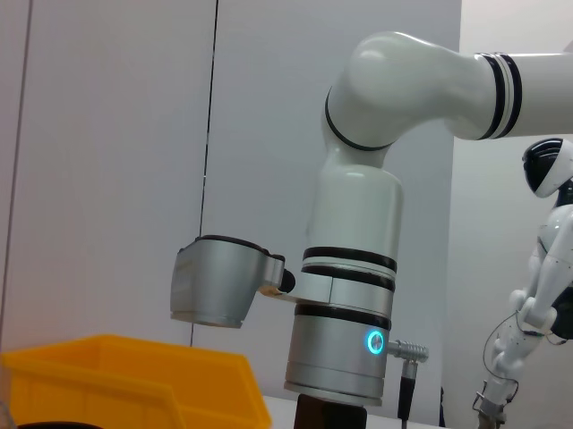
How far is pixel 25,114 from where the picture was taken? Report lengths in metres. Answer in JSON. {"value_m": 0.546}
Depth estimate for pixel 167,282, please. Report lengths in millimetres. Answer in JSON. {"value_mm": 822}
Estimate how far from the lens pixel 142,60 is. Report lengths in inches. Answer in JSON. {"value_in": 28.5}
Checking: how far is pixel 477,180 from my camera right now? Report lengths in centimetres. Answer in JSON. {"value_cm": 233.9}
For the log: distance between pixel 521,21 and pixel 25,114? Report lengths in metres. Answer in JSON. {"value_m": 2.323}
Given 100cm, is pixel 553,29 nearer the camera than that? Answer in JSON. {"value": false}
